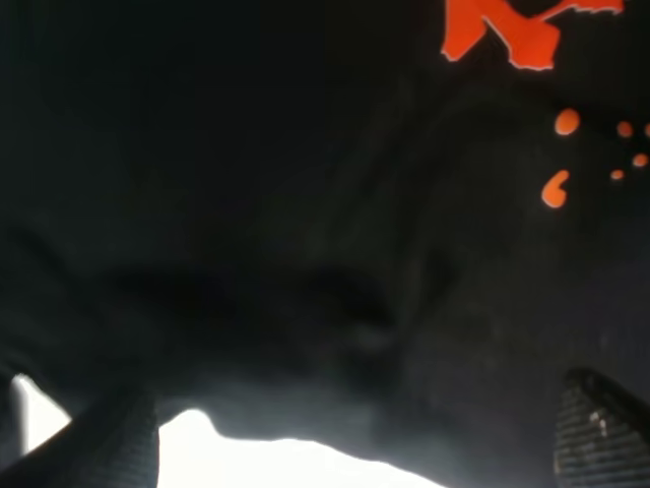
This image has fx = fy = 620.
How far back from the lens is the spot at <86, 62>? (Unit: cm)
14.1
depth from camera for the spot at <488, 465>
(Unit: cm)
19.0
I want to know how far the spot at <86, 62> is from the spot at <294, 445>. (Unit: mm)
124
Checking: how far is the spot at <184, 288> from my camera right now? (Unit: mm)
168
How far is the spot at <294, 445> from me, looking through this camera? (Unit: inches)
7.6
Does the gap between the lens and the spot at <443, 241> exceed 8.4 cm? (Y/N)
Y.
